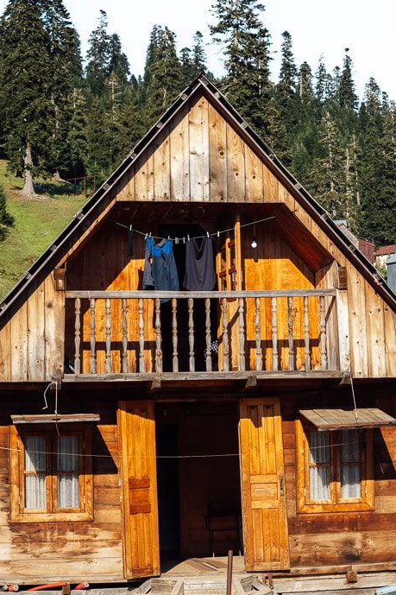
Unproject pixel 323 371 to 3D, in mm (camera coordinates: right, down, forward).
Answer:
(2233, 1324, 17343)

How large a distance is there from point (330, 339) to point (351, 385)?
0.96 metres

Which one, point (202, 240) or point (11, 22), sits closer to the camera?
point (202, 240)

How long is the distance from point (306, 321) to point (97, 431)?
4.34 metres

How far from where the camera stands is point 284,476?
17937mm

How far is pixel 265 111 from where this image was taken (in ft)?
233

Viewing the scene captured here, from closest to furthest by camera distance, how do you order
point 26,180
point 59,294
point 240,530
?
1. point 59,294
2. point 240,530
3. point 26,180

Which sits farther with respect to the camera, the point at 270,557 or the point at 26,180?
the point at 26,180

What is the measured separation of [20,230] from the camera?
66.4 metres

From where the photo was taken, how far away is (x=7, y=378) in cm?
1657

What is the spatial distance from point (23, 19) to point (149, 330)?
62.4 m

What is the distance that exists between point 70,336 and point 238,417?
4.05 meters

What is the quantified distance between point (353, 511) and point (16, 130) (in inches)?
2365

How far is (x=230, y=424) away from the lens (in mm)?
21919

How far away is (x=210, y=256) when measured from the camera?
18.6 m

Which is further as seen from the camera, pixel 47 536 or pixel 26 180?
pixel 26 180

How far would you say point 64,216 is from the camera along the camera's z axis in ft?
230

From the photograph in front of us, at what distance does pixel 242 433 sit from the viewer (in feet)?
58.8

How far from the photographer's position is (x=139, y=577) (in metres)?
17.2

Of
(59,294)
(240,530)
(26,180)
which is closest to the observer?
(59,294)

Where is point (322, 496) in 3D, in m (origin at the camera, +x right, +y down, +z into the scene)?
(2.35, 3.75, 18.30)

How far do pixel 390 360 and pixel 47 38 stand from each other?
210 feet

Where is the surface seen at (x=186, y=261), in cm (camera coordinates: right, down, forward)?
(-21, -69, 1859)
